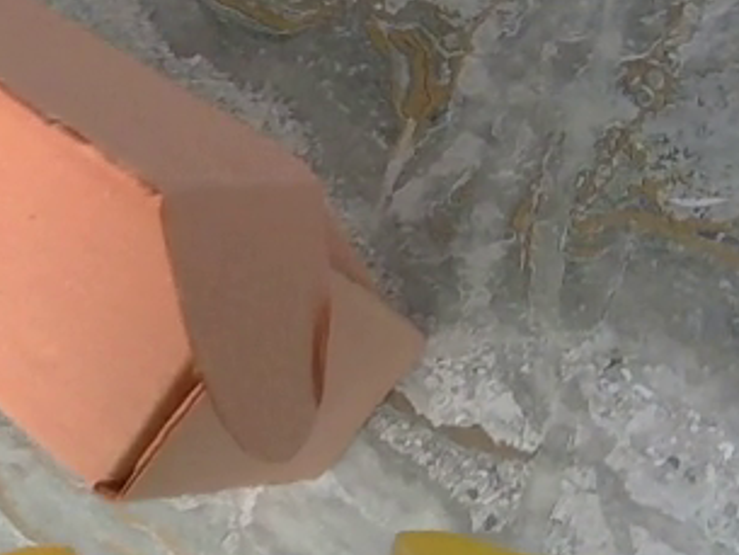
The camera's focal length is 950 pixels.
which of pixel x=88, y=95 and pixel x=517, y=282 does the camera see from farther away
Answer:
pixel x=517, y=282
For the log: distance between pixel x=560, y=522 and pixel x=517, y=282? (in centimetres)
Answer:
approximately 5.1 cm
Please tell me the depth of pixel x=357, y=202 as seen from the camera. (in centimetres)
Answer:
approximately 22.5 cm
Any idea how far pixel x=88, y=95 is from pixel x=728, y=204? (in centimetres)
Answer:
approximately 13.7 cm
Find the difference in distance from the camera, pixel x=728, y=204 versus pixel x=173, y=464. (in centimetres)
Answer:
approximately 8.6 cm
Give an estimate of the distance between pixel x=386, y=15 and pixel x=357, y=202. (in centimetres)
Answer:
approximately 4.7 cm
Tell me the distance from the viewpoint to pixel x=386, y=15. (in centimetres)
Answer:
approximately 23.0 cm
